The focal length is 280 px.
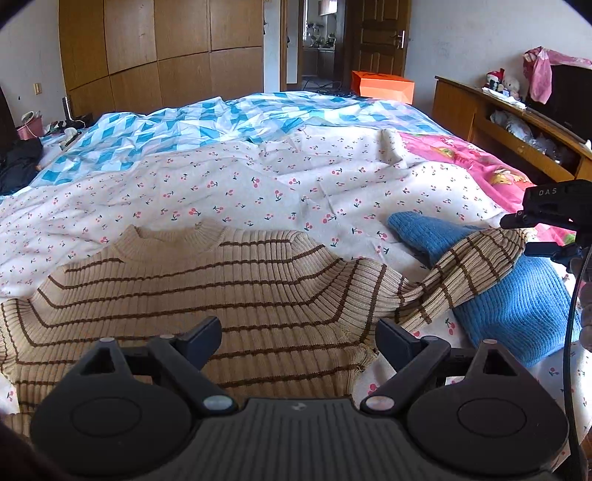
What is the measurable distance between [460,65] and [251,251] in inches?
82.35

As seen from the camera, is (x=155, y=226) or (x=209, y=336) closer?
(x=209, y=336)

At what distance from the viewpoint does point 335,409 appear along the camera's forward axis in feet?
0.19

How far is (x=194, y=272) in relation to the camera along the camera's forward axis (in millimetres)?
292

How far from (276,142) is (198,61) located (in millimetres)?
1752

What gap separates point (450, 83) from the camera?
3.679 feet

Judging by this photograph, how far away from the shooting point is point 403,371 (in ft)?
0.24

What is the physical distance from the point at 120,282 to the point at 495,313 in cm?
40.7

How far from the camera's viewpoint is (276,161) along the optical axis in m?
0.53

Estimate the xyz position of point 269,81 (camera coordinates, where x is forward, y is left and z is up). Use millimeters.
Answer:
(2019, 249, 1502)

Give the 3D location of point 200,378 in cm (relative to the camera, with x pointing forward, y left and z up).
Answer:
(6.8, 2.7, -3.4)

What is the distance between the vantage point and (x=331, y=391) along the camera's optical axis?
0.20m

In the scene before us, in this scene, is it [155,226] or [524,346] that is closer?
[524,346]

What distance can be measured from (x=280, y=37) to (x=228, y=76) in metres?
0.81

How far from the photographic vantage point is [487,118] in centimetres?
101.7

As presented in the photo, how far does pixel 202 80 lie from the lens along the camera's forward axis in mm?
1726

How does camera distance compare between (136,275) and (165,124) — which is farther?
(165,124)
